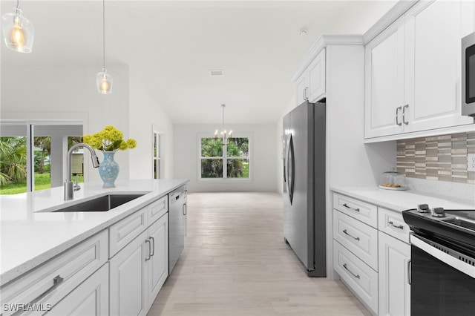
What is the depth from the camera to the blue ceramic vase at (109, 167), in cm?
227.7
